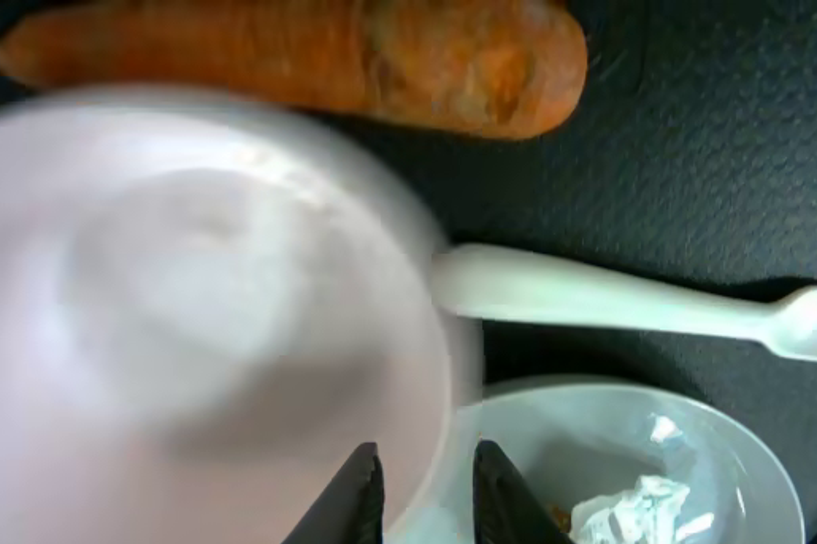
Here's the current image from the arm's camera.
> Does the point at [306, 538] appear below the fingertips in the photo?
yes
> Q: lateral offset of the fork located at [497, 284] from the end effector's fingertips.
right by 20 millimeters
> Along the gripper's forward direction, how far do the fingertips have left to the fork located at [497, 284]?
roughly 67 millimeters
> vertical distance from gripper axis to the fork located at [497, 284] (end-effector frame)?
up by 5 millimeters
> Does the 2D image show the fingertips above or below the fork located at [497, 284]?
below
